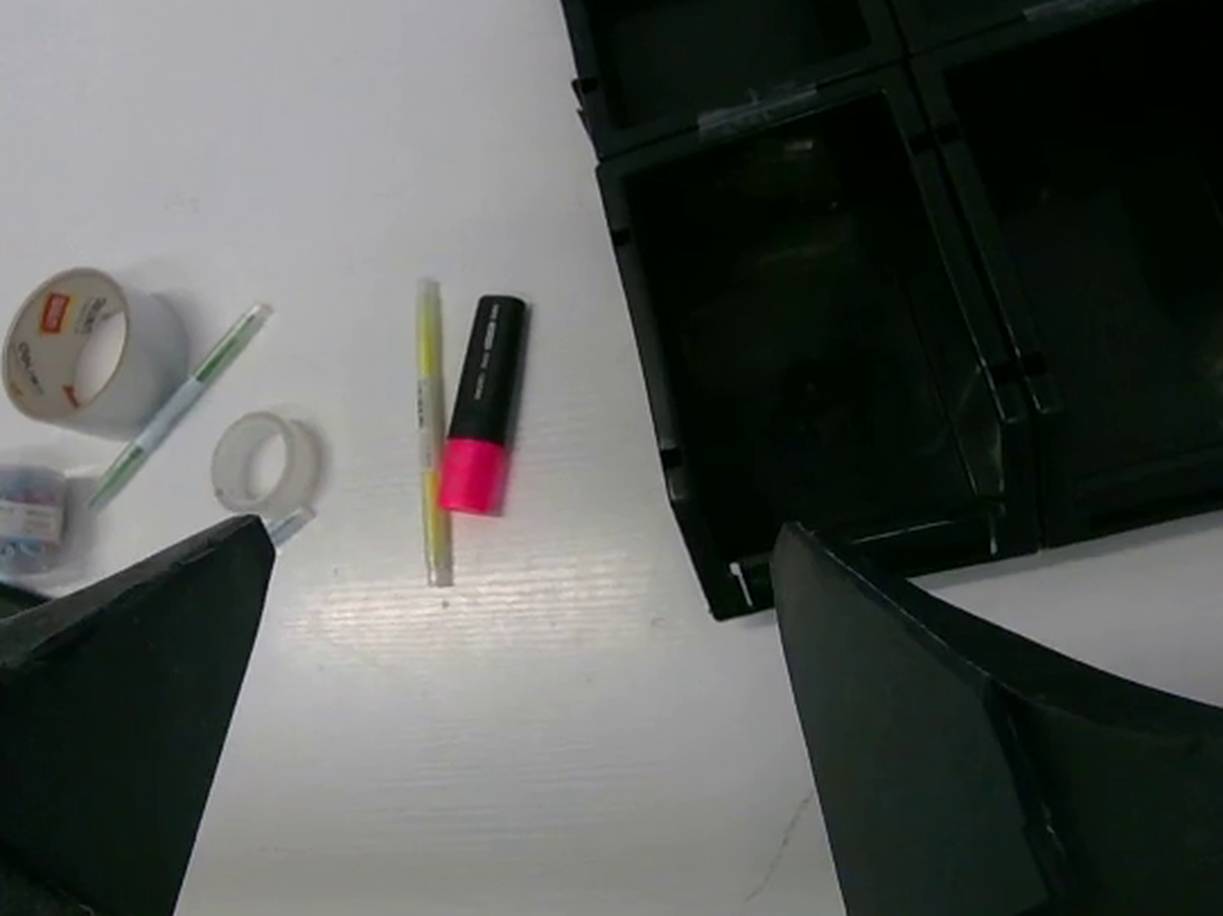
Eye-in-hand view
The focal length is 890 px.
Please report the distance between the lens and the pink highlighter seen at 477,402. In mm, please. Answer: 409 mm.
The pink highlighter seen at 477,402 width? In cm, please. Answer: 2.8 cm.
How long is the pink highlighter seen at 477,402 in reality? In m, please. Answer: 0.104 m.
